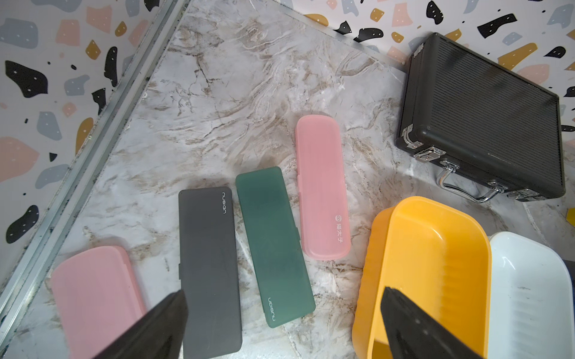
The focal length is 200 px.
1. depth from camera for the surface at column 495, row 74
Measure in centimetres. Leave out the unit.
37
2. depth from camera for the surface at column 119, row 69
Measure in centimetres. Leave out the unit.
34
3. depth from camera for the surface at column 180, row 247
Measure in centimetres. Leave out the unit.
25
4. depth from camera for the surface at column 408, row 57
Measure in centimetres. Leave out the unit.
43
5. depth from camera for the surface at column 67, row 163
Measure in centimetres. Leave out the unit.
30
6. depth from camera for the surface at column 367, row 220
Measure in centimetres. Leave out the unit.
34
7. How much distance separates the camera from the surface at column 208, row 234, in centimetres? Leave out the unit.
26
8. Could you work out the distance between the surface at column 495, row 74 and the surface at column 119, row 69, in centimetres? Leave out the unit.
67
